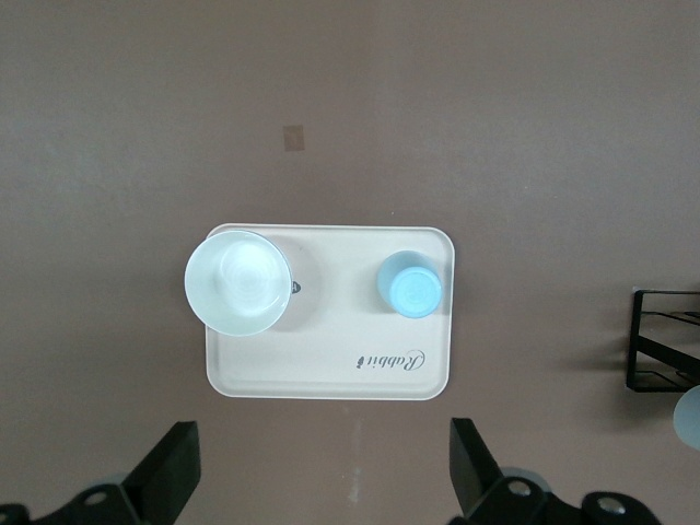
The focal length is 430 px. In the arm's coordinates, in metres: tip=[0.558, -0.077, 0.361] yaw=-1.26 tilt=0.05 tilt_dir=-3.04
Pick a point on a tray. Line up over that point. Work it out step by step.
Tray: pixel (329, 373)
Spot straight below the gripper: (348, 276)
Error right in the picture ≈ -0.027 m
Error up in the picture ≈ -0.126 m
Picture right, in the arm's axes = (cos(yaw), sin(yaw)) = (cos(-1.26), sin(-1.26)) = (0.306, -0.952)
Picture up, in the arm's axes = (-sin(yaw), cos(yaw)) = (0.952, 0.306)
Move = error right × picture right + error up × picture up = -0.027 × (0.306, -0.952) + (-0.126) × (0.952, 0.306) = (-0.128, -0.013) m
New position = tip + move = (0.558, -0.077) + (-0.128, -0.013) = (0.430, -0.090) m
Length of the move = √((-0.128)² + (-0.013)²) = 0.129 m
Lined up already (within 0.02 m)? 0.129 ≥ 0.02, so no
